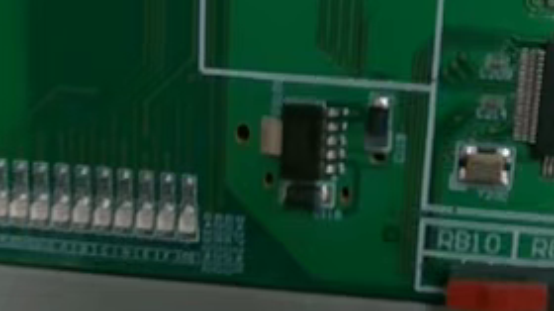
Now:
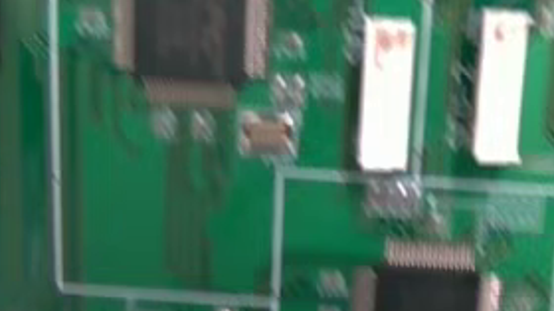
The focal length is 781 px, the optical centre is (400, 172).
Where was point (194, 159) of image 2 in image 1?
out of view
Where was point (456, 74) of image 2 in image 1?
out of view
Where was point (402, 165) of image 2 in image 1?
out of view
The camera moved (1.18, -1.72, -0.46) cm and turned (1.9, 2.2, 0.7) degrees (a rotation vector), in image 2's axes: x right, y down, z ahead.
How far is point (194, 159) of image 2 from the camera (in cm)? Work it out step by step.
Match in image 1: out of view, so can't triangulate
Depth by eye ≈ 7.0 cm
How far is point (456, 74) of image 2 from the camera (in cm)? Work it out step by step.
Match in image 1: out of view, so can't triangulate
Depth by eye ≈ 6.7 cm
